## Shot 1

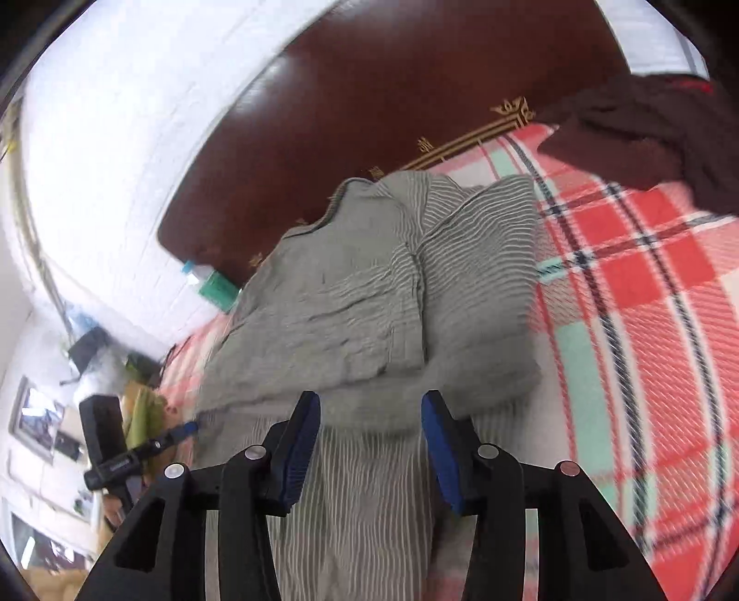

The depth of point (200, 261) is 50.7 centimeters.
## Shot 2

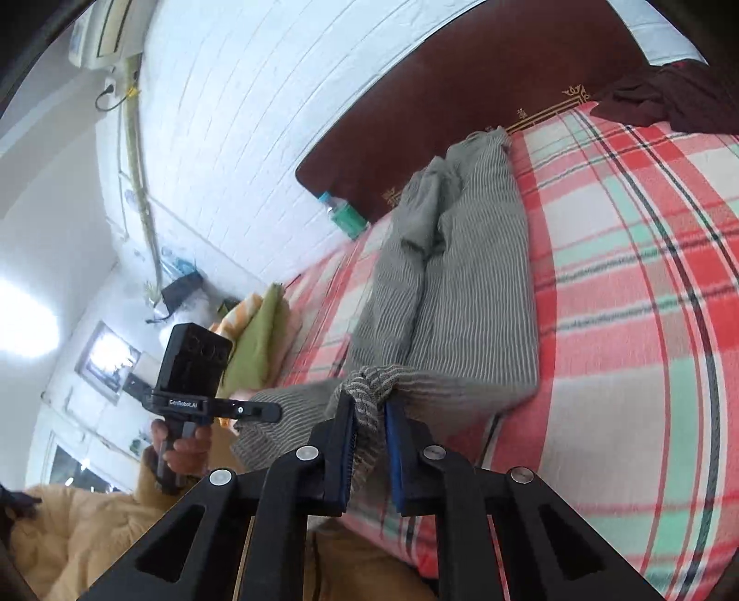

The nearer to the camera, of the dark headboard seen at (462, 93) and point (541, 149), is point (541, 149).
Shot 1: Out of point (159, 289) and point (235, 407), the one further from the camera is point (159, 289).
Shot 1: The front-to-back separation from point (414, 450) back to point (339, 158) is 18.4 centimeters.
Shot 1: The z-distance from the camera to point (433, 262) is 17.9 centimeters.
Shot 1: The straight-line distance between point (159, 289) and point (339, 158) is 63.7 centimeters.
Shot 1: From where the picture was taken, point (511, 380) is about 11.5 centimeters away.
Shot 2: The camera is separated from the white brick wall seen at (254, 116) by 53.4 centimeters.
